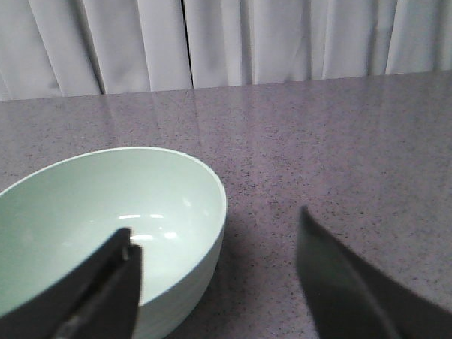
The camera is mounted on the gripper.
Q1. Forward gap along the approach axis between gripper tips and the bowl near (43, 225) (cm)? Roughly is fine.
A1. 20 centimetres

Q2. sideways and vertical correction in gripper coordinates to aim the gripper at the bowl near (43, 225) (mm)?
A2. 156 millimetres left, then 114 millimetres down

